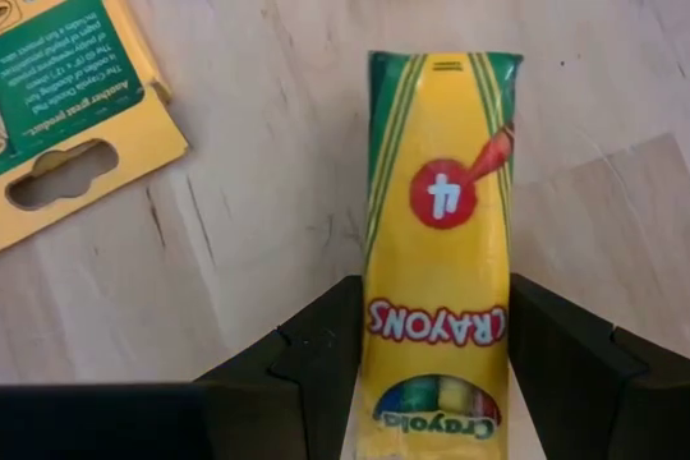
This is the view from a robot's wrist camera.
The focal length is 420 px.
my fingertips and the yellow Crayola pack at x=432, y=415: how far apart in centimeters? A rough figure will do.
3 centimeters.

